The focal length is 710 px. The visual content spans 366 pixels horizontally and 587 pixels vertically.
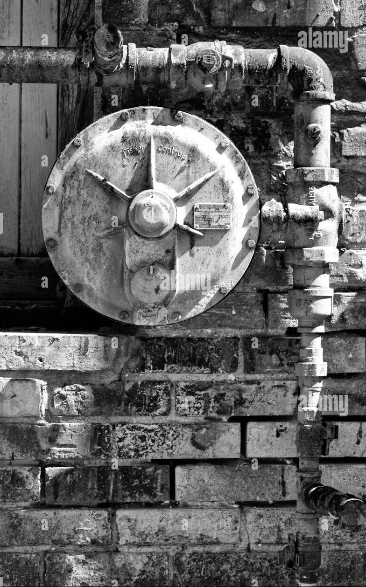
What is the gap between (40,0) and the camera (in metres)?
2.51

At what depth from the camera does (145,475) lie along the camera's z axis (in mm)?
2199

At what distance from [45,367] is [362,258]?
1.03 meters

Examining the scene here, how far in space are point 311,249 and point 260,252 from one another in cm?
21

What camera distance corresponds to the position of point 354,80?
2.23 m

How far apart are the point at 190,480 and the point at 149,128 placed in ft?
3.51

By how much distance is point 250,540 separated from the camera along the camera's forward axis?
7.23ft

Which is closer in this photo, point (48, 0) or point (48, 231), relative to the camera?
point (48, 231)

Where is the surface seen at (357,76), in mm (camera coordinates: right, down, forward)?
(542, -675, 2222)

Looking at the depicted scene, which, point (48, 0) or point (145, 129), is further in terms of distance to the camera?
point (48, 0)

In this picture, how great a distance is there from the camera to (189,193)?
2.04 meters

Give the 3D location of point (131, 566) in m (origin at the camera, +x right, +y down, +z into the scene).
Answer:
(-0.16, 0.85, 2.19)

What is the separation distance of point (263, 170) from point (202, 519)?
1.10 m

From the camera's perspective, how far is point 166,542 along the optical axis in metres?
2.20

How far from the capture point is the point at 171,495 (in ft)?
7.26

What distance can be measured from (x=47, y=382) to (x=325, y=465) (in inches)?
35.6

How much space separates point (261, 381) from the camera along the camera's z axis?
7.26ft

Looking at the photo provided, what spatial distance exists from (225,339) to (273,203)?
1.47ft

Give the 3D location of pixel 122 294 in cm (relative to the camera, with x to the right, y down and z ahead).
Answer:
(-18, 0, 208)

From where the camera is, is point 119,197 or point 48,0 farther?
point 48,0

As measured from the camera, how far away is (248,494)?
221 cm
